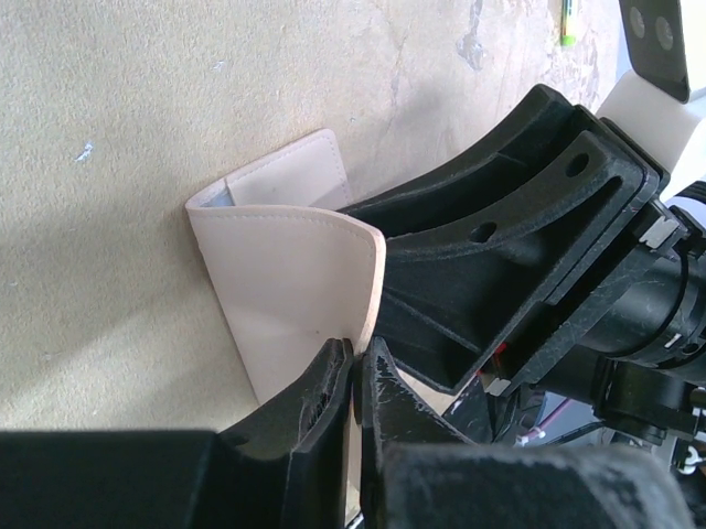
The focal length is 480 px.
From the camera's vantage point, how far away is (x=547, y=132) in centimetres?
16.4

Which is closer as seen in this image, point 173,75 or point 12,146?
point 12,146

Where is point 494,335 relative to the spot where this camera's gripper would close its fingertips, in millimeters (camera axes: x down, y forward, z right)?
(-2, 10, 46)

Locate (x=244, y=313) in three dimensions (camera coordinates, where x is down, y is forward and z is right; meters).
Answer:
(0.018, 0.175, -0.039)

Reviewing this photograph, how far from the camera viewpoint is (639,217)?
0.13m

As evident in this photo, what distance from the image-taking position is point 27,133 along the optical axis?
0.429ft

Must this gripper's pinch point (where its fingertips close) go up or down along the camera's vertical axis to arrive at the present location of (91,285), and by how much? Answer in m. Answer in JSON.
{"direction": "up", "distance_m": 0.020}

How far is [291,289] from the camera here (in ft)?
0.52

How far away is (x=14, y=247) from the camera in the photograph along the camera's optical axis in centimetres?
13.3

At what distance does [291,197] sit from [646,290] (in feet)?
0.46

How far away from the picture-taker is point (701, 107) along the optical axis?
128mm

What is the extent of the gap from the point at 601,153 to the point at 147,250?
14.3cm

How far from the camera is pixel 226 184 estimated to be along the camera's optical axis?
178 mm

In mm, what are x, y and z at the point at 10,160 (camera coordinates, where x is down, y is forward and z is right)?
(-27, 129, -89)

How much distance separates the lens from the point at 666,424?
34.5 cm

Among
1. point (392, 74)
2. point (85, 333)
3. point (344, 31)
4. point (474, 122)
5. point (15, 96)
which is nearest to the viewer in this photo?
point (15, 96)

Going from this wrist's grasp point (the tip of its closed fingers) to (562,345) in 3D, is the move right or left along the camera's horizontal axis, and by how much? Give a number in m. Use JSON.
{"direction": "right", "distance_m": 0.070}

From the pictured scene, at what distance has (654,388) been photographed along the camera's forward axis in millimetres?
360

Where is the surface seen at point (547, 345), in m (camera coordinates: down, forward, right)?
(0.028, 0.158, 0.067)

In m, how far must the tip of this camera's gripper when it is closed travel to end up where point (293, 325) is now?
0.03

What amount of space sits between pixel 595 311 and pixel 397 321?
67mm

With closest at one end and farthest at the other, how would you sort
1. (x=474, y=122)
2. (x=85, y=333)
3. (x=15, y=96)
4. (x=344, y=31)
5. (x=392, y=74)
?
(x=15, y=96) → (x=85, y=333) → (x=344, y=31) → (x=392, y=74) → (x=474, y=122)

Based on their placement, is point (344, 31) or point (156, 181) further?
point (344, 31)

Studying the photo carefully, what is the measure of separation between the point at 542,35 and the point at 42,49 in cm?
35.0

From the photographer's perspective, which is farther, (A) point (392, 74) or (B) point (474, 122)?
(B) point (474, 122)

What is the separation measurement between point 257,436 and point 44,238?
10.3cm

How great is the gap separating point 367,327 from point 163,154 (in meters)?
0.09
